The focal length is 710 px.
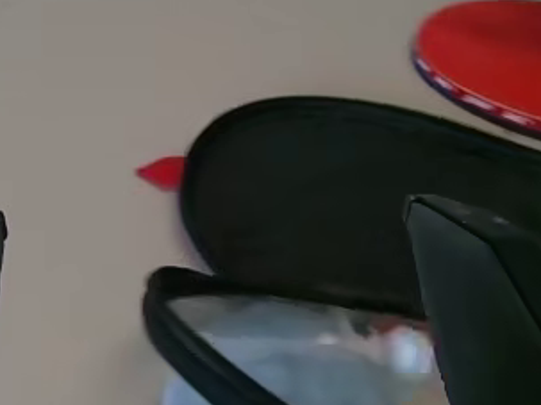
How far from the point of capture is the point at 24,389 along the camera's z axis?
26.5 cm

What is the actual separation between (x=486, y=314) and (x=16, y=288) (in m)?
0.248

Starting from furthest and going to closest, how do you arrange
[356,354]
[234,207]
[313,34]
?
1. [313,34]
2. [234,207]
3. [356,354]

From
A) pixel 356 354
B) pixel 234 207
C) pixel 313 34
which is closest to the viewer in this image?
pixel 356 354

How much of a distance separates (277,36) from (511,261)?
41.7cm

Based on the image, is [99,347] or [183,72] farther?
[183,72]

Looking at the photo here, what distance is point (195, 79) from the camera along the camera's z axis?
0.444m

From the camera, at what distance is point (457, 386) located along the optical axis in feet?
0.349

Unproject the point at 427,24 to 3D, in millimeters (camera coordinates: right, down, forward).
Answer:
(106, -123, 509)

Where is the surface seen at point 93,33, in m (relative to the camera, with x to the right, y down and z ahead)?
(-0.122, -0.118, 0.476)

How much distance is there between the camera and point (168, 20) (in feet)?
1.636

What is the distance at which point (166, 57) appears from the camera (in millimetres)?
459

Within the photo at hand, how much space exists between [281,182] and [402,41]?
19.1 cm

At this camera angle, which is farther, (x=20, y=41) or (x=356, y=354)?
(x=20, y=41)

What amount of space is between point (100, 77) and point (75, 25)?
7.0cm

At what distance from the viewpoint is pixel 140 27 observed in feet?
1.594

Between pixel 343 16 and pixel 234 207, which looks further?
pixel 343 16

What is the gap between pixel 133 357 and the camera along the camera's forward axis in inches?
11.17

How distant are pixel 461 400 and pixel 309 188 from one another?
0.869ft

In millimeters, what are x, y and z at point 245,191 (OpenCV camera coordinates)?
(-14, -5, 359)

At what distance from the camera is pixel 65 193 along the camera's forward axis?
35.1cm

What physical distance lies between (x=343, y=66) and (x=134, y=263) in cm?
22.0

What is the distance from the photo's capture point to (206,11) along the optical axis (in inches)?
20.19
